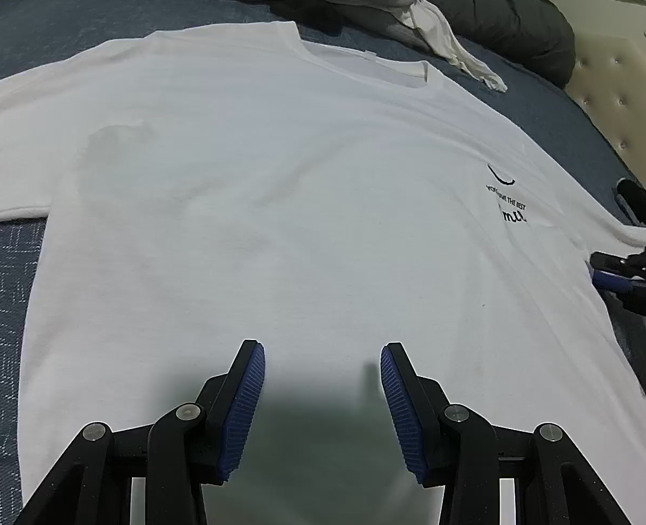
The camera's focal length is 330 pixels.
Operator: From the camera's point of view, is the spot at pixel (74, 141) or the spot at pixel (276, 422) farther away?
Robot: The spot at pixel (74, 141)
Operator: Now find how far the spot at pixel (142, 132) is from the spot at pixel (204, 221).
Robot: Roughly 7.4 cm
Operator: Looking at this photo, what's the depth of the spot at pixel (133, 386)?
Robot: Roughly 10.7 cm
Operator: Which is farther away in this picture, the spot at pixel (581, 97) or the spot at pixel (204, 221)?
Robot: The spot at pixel (581, 97)
